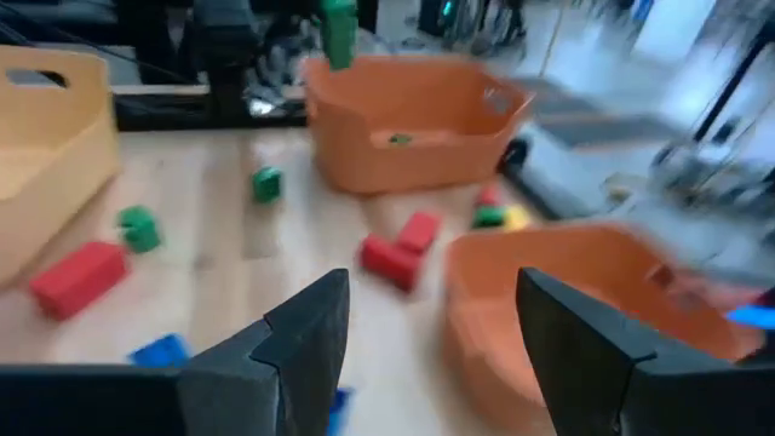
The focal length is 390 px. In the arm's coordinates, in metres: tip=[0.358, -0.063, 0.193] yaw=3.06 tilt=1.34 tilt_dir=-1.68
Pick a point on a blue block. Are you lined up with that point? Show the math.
Blue block: pixel (165, 353)
Going straight down, the gripper lands: below the image
Gap right in the image ≈ -0.150 m
Gap up in the image ≈ 0.093 m
Image right, in the arm's axes = (cos(yaw), sin(yaw)) = (cos(3.06), sin(3.06)) = (-0.997, 0.082)
Image up, in the arm's axes = (-sin(yaw), cos(yaw)) = (-0.082, -0.997)
Move = gap right × image right + gap up × image up = -0.150 × (-0.997, 0.082) + 0.093 × (-0.082, -0.997) = (0.142, -0.105) m
New position = tip + move = (0.358, -0.063) + (0.142, -0.105) = (0.500, -0.168) m
Distance to move = √(0.142² + (-0.105)²) = 0.177 m
Lined up (within 0.02 m)? 0.177 ≥ 0.02, so no
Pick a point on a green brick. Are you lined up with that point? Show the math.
Green brick: pixel (268, 177)
Going straight down, the gripper lands: below the image
Gap right in the image ≈ -0.136 m
Gap up in the image ≈ 0.314 m
Image right, in the arm's axes = (cos(yaw), sin(yaw)) = (cos(3.06), sin(3.06)) = (-0.997, 0.082)
Image up, in the arm's axes = (-sin(yaw), cos(yaw)) = (-0.082, -0.997)
Move = gap right × image right + gap up × image up = -0.136 × (-0.997, 0.082) + 0.314 × (-0.082, -0.997) = (0.110, -0.324) m
New position = tip + move = (0.358, -0.063) + (0.110, -0.324) = (0.468, -0.387) m
Distance to move = √(0.110² + (-0.324)²) = 0.342 m
Lined up (within 0.02 m)? 0.342 ≥ 0.02, so no
